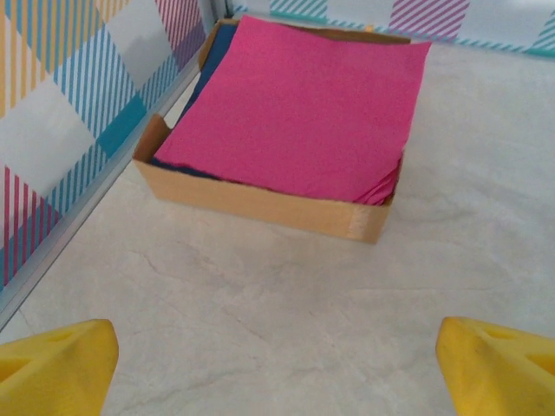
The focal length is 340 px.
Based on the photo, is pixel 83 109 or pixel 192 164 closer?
pixel 192 164

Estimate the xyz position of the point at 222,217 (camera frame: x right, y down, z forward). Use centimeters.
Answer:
(-4.5, 0.8, 30.6)

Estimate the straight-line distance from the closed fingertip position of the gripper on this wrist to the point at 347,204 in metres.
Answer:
0.16

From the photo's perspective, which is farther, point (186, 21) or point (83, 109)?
point (186, 21)

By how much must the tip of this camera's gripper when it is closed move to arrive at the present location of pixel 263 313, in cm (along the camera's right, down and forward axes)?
(-0.8, 4.4, 16.6)

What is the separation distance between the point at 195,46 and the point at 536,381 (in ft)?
1.84

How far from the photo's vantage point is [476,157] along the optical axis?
323 millimetres

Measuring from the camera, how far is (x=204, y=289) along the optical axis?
10.70 inches

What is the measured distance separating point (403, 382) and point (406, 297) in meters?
0.06

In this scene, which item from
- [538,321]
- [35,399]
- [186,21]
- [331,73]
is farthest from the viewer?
[186,21]

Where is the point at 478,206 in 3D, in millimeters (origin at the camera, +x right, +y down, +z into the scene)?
(179, -2, 294)

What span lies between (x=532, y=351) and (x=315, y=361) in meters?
0.19

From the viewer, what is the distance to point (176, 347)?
0.820 ft

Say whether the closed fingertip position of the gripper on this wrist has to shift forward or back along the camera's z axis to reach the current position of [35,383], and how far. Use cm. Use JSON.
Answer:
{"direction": "back", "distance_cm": 2.9}

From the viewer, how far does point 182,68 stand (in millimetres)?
504

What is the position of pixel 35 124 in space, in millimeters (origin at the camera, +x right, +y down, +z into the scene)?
(-222, -79, 315)

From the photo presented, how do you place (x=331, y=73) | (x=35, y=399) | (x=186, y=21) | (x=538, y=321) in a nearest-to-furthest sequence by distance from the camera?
(x=35, y=399)
(x=538, y=321)
(x=331, y=73)
(x=186, y=21)

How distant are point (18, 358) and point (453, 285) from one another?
27.1 cm

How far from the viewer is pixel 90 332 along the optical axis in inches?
3.24

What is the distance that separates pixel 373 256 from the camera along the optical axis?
27.7 cm

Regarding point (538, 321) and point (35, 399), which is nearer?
point (35, 399)

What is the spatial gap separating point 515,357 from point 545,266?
0.837 ft

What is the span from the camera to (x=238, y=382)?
23.5 centimetres

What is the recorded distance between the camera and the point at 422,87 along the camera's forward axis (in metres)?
0.38

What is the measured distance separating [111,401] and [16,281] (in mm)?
191

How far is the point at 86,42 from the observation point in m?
0.34

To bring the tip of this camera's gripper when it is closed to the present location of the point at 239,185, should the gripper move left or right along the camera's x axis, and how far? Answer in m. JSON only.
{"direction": "left", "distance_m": 0.025}
